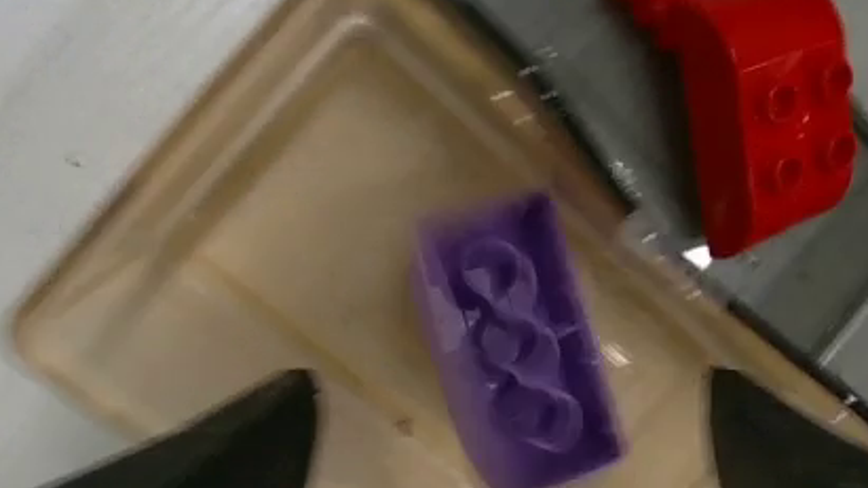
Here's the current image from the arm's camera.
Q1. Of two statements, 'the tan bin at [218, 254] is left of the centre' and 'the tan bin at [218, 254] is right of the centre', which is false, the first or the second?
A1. the second

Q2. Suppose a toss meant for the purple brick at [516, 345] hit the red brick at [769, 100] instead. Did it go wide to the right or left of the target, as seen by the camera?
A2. right

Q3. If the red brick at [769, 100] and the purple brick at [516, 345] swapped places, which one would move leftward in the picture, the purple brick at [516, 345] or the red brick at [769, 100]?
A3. the red brick

